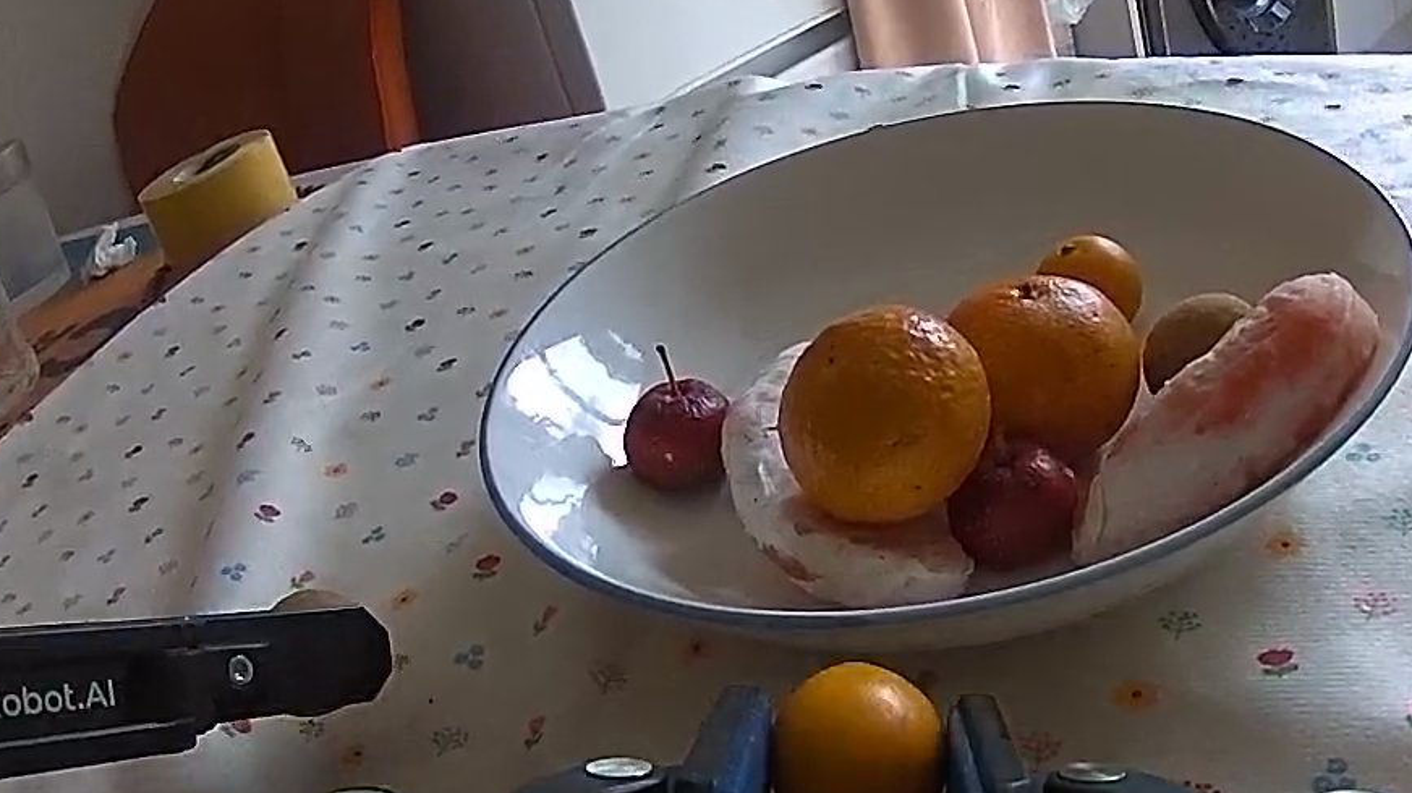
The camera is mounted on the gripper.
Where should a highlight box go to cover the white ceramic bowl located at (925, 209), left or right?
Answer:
Right.
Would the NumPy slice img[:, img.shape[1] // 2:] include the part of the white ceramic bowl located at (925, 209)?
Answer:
Yes.
